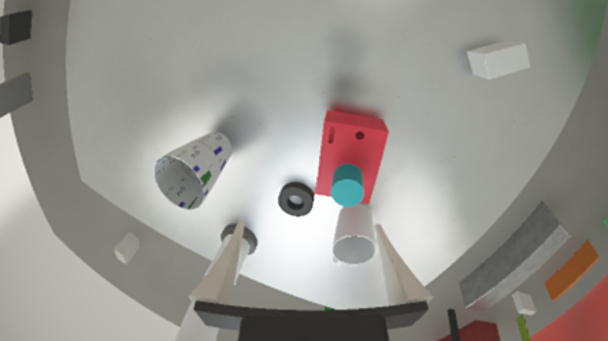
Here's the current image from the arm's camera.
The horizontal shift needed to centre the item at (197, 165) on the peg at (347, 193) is 23.6 cm.
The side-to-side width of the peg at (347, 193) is 4.4 cm.
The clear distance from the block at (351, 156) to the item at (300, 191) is 2.7 cm.
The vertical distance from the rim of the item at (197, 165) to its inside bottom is 12.3 cm.
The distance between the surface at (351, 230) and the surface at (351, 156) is 11.8 cm.
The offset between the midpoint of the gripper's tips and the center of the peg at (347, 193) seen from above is 6.9 cm.
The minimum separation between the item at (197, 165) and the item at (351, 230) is 20.9 cm.
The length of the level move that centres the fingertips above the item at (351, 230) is 18.9 cm.
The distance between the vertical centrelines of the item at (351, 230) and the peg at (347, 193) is 12.1 cm.
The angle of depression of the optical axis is 59 deg.
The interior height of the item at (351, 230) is 8.6 cm.
